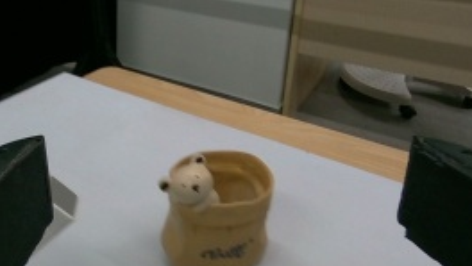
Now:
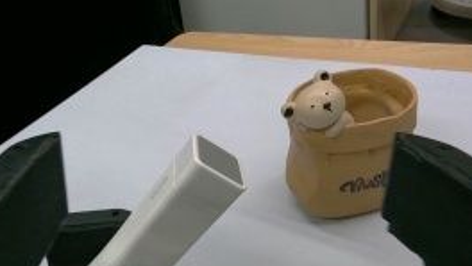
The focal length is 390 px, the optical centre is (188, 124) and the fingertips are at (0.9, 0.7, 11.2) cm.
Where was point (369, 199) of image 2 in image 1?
out of view
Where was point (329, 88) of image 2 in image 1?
[201, 171]
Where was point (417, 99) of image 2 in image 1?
[273, 187]
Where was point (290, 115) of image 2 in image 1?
[165, 188]
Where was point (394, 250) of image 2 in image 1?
out of view
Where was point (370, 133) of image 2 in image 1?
[230, 213]
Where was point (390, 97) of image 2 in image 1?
[257, 179]
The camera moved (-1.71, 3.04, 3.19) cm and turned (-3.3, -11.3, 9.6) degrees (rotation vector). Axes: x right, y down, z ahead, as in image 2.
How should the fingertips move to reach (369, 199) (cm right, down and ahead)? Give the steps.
In image 1: out of view, so can't triangulate
Estimated depth ≈ 24.9 cm
Right of the camera = (x - centre x) * depth / focal length = (369 - 188) * 24.9 / 390 = 11.6 cm
Down from the camera = (y - centre y) * depth / focal length = (199 - 124) * 24.9 / 390 = 4.8 cm
From the fingertips = (right, down, depth) - fingertips = (11.6, 4.8, 24.9) - (0.9, 0.7, 11.2) = (10.7, 4.1, 13.7) cm
If I closed now, would that point be between the fingertips? no
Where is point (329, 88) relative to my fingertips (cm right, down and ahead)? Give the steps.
In image 1: (201, 171)
Lens distortion: small
Corrected for the turn = (201, 171) rotated by (3.3, 11.3, -9.6) degrees = (285, 140)
Disparity in y = 140 - 88 = 52 px
Pixels from centre = 140 - 124 = 16 px
Depth = (focal length * move down - pixels from centre * move ahead) / disparity = (390 * 3.04 - 16 * 3.19) / 52 = (1185.6 - 51.04) / 52 = 1134.56 / 52 = 21.8 cm
Right of the camera = (x - centre x) * depth / focal length = (329 - 188) * 21.8 / 390 = 7.9 cm
Down from the camera = (y - centre y) * depth / focal length = (88 - 124) * 21.8 / 390 = -2.0 cm
From the fingertips = (right, down, depth) - fingertips = (7.9, -2.0, 21.8) - (0.9, 0.7, 11.2) = (7.0, -2.7, 10.6) cm
If I closed now, would that point be between the fingertips? no
